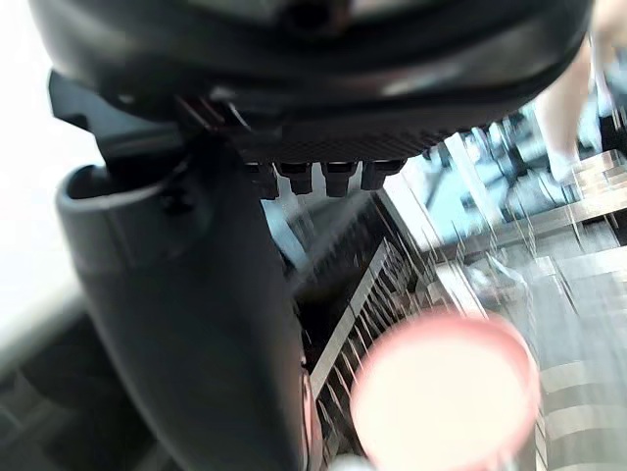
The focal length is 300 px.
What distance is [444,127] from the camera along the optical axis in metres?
0.06

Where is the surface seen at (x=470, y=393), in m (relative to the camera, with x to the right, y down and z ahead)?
(0.170, 0.168, 0.326)

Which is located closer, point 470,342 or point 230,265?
point 230,265

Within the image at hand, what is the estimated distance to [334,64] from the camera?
0.138 ft

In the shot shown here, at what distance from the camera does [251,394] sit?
0.06m

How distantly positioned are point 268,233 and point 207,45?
0.04 meters

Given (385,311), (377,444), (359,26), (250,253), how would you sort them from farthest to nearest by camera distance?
1. (385,311)
2. (377,444)
3. (250,253)
4. (359,26)

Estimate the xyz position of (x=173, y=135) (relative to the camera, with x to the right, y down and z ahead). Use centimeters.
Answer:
(-2.4, -1.7, 4.9)

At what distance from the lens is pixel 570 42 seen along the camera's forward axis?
0.04 meters

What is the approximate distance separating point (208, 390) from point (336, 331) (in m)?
0.34

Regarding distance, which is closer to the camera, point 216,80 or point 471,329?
point 216,80

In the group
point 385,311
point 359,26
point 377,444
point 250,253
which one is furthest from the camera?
point 385,311

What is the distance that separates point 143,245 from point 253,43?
3.3cm

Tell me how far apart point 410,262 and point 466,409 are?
0.947ft

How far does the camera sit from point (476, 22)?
3.9 cm

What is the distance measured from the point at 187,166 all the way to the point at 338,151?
0.137ft

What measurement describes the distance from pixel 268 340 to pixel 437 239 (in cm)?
67.3

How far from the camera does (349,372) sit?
378 millimetres

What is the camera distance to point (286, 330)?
71 mm

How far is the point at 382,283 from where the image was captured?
1.601 ft

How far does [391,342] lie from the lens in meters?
0.39

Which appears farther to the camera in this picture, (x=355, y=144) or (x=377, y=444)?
(x=377, y=444)

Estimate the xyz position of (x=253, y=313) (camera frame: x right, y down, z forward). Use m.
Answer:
(-0.013, 0.015, 0.061)
